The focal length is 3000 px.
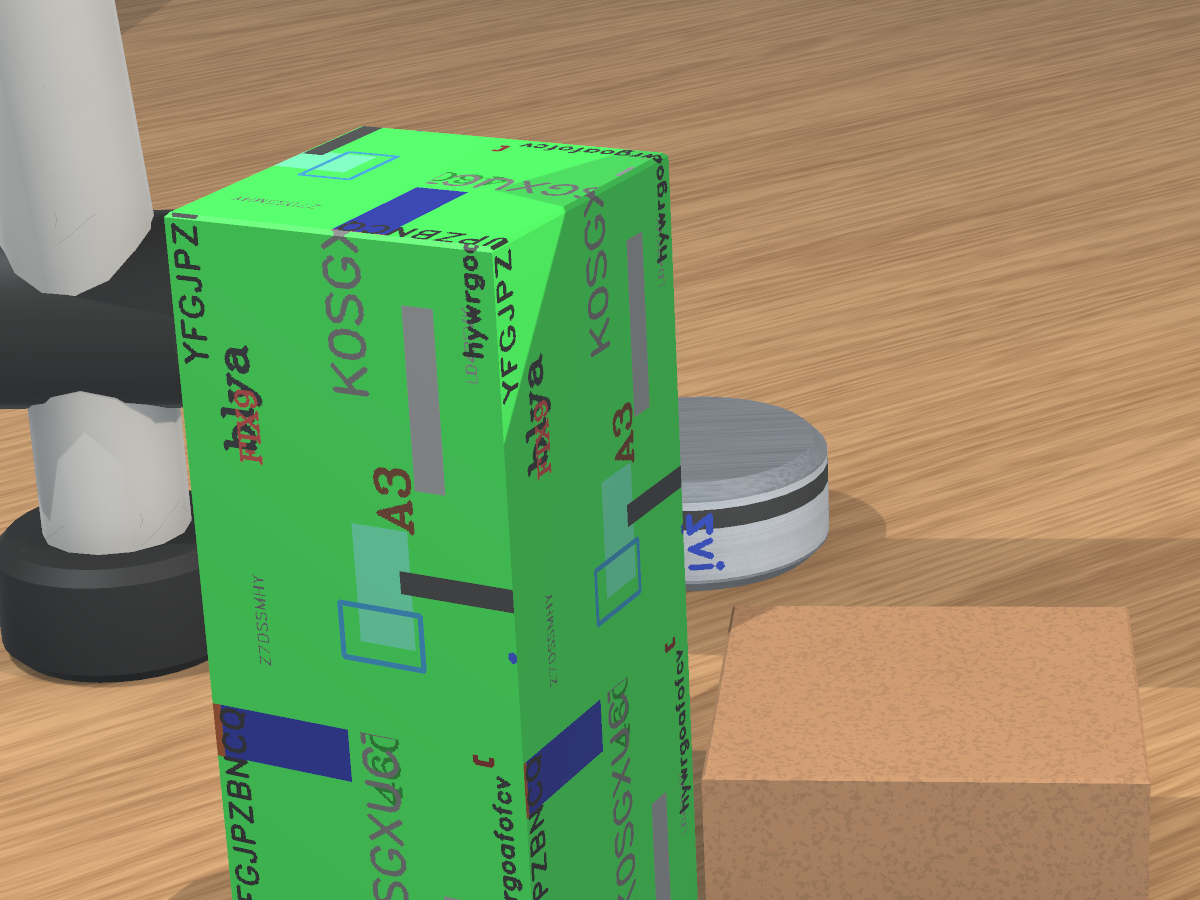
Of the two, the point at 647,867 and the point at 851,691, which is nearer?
the point at 647,867

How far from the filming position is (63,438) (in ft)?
2.788

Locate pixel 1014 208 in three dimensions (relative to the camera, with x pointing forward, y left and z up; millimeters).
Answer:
(1277, -176, 103)

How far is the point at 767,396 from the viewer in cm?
106.6

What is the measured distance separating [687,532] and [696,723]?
0.090 metres

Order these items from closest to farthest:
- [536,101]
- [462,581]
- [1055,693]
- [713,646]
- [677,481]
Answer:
[462,581] → [677,481] → [1055,693] → [713,646] → [536,101]

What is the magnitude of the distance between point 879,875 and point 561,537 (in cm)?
16.2

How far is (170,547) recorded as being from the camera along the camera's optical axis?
0.863 metres

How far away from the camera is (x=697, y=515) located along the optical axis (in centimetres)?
89.1

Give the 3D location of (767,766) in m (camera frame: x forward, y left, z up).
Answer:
(0.667, -0.037, -0.070)

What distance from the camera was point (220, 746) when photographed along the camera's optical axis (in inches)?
22.63

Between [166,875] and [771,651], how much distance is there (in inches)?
6.39

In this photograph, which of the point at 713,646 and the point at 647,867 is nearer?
the point at 647,867

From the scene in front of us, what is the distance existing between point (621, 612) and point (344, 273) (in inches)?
3.56

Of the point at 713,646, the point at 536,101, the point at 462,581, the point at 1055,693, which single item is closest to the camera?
the point at 462,581

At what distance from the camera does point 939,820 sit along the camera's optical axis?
661mm

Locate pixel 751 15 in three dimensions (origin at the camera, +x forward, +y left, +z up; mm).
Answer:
(1662, -84, 240)

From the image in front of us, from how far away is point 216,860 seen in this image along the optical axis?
756mm

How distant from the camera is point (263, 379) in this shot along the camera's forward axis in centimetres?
54.0

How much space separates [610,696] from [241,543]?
0.076 meters

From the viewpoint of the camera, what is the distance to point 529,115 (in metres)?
1.470

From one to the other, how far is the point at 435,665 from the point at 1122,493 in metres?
0.464
